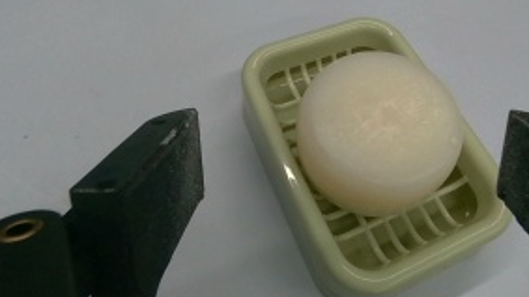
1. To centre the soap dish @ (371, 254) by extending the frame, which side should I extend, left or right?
right
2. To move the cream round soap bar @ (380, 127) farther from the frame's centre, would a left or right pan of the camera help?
left
